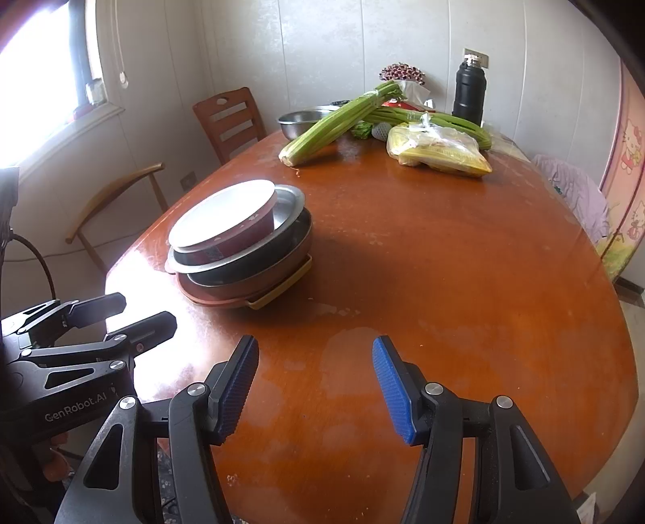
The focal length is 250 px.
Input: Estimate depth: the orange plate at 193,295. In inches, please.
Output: 8.1
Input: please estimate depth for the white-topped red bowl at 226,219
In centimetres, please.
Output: 18.6
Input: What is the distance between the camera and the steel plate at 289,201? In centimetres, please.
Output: 22.6
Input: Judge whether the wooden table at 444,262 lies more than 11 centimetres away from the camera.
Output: yes
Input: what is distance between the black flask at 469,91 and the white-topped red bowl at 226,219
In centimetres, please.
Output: 79.3
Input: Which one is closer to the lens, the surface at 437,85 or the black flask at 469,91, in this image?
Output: black flask at 469,91
